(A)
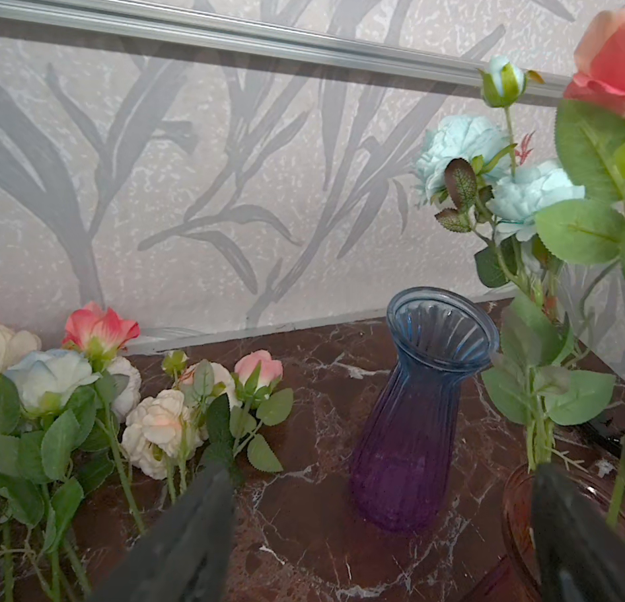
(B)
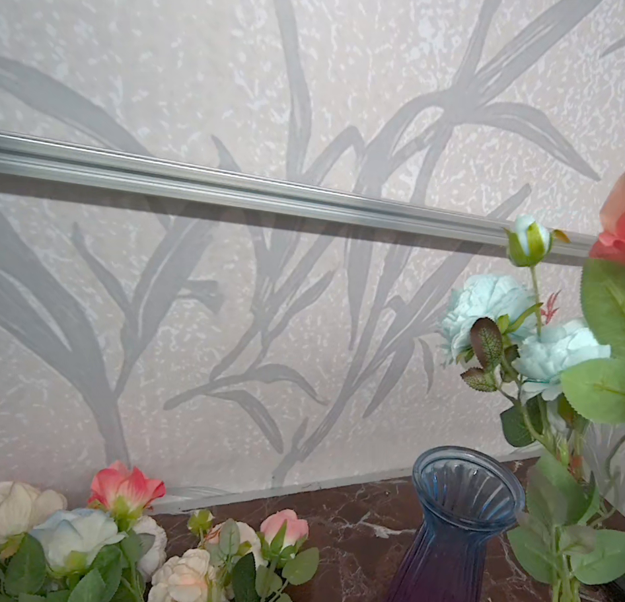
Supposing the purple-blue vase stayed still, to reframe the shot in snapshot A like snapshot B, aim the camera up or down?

Up

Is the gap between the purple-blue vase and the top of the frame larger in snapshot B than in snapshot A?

Yes

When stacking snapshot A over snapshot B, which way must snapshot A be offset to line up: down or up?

Down

